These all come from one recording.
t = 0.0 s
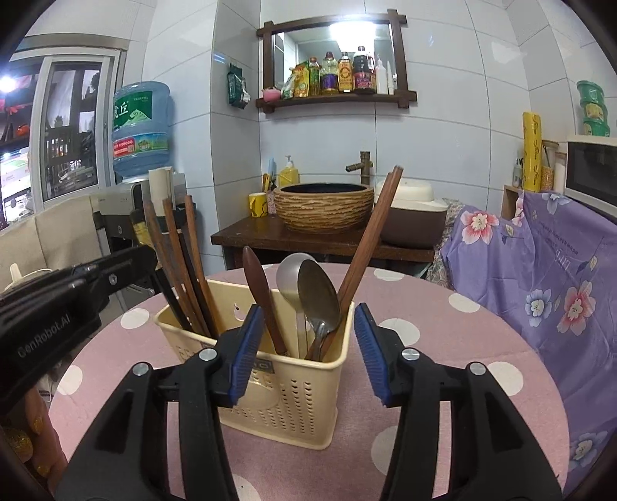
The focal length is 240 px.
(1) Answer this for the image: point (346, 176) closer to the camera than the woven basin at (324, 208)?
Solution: no
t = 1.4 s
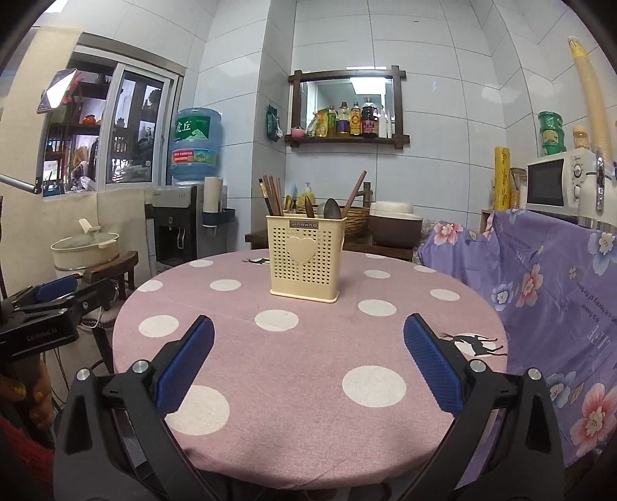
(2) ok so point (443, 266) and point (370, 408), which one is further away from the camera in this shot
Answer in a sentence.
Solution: Comparing point (443, 266) with point (370, 408), the object at greater depth is point (443, 266).
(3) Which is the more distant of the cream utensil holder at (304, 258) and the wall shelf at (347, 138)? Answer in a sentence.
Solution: Of the cream utensil holder at (304, 258) and the wall shelf at (347, 138), the one farther from the camera is the wall shelf.
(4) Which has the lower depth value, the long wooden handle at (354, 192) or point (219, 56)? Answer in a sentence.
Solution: Depth-wise, of the long wooden handle at (354, 192) and point (219, 56), the nearer is the long wooden handle at (354, 192).
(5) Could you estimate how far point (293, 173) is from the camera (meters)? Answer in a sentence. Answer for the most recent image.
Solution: Measured from the camera, point (293, 173) is 1.501 m away.
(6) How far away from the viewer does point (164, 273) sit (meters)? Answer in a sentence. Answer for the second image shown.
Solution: Judging by eye, point (164, 273) is 0.540 m from the camera.
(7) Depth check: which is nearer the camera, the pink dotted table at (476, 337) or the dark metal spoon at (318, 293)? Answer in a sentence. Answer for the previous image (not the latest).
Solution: When the pink dotted table at (476, 337) and the dark metal spoon at (318, 293) are compared by distance to the camera, the closer is the dark metal spoon.
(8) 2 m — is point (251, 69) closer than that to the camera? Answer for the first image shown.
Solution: yes
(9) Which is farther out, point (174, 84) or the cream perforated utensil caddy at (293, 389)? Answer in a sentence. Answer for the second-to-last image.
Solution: When point (174, 84) and the cream perforated utensil caddy at (293, 389) are compared by camera distance, the farther is point (174, 84).
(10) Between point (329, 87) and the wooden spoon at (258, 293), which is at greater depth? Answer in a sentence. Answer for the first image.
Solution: Ranking point (329, 87) and the wooden spoon at (258, 293) by depth, the farther comes out as point (329, 87).
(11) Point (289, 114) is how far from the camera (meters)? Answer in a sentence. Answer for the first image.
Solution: The estimated depth of point (289, 114) from the camera is 1.052 m.
